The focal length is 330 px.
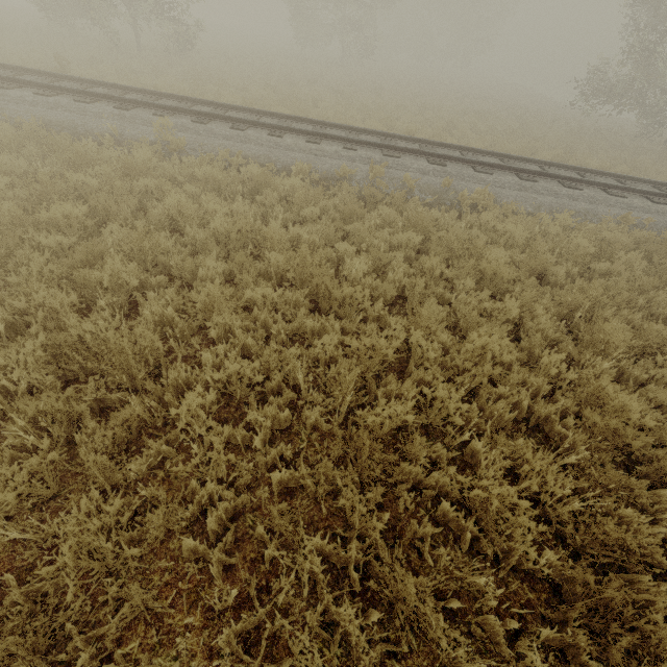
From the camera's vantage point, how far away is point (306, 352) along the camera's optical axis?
429 centimetres

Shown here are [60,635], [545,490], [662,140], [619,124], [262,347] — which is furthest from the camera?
[619,124]

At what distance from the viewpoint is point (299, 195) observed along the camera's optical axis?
6941 millimetres

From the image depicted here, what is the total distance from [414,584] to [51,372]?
397 cm

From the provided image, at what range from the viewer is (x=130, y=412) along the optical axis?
3105 mm

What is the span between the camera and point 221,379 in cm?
380

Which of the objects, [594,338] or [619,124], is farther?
[619,124]

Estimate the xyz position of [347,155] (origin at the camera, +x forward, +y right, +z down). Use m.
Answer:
(9.38, 0.40, -5.00)

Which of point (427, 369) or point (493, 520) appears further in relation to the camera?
point (427, 369)

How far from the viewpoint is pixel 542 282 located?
6750 millimetres

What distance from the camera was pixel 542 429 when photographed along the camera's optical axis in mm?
4129

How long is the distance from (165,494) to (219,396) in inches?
43.8

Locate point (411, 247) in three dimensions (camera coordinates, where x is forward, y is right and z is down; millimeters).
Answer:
(6789, 1581, -1750)

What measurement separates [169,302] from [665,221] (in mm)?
12865

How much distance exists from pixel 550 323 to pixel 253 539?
5.01 meters

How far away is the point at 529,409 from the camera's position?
4.18 meters

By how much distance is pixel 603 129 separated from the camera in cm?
2261

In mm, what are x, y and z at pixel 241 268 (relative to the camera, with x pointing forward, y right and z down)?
(5172, -1430, -1010)

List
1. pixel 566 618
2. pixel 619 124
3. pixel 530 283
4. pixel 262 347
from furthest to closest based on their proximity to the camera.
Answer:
1. pixel 619 124
2. pixel 530 283
3. pixel 262 347
4. pixel 566 618

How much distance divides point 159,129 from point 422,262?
734 centimetres

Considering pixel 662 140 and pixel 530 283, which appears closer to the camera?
pixel 530 283

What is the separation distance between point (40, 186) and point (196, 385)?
524 centimetres

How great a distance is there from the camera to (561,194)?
9641 millimetres
